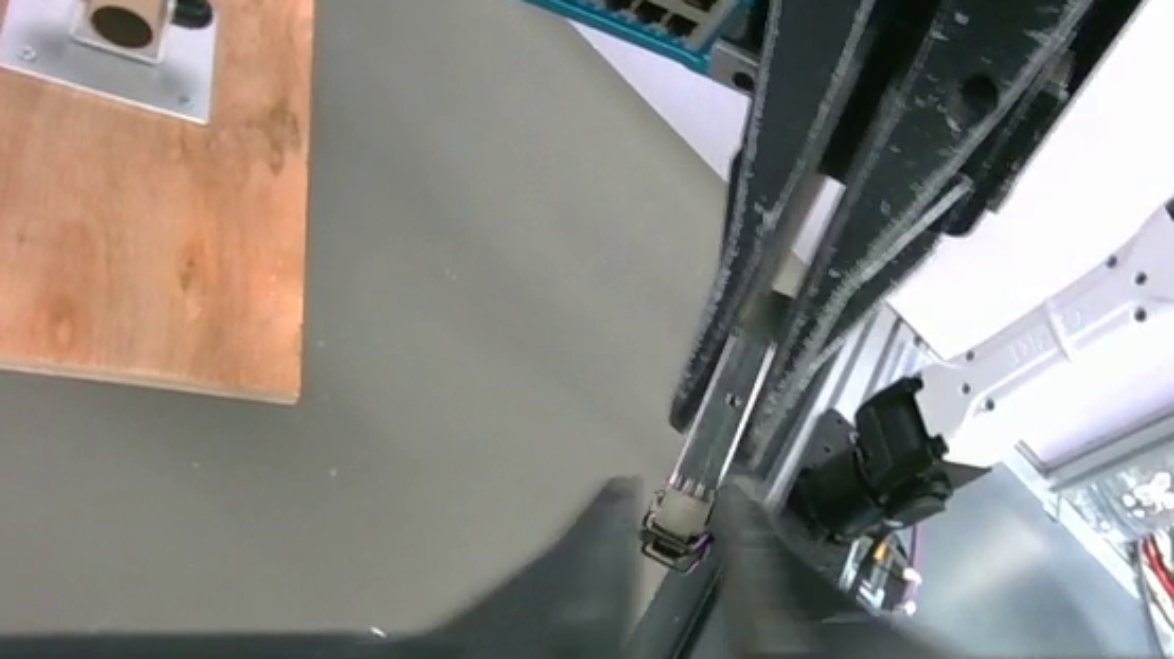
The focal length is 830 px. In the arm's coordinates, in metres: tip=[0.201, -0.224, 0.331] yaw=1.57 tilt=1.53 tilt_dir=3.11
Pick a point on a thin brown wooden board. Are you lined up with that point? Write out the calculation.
Thin brown wooden board: at (140, 229)
Going straight down, the gripper lands at: (677, 495)
Offset right in the picture ≈ -0.150 m
Offset up in the picture ≈ 0.254 m
Picture right, in the arm's axes = (cos(yaw), sin(yaw)) = (cos(1.57), sin(1.57)) = (0.001, 1.000)
Picture up, in the arm's axes = (-sin(yaw), cos(yaw)) = (-1.000, 0.001)
Move = offset right * picture right + offset up * picture up = -0.150 * (0.001, 1.000) + 0.254 * (-1.000, 0.001) = (-0.254, -0.150) m
Target = tip + move = (0.201, -0.224) + (-0.254, -0.150) = (-0.053, -0.374) m
Distance to move = sqrt((-0.254)^2 + (-0.150)^2) = 0.295 m
Lined up (within 0.02 m)? 0.295 >= 0.02, so no
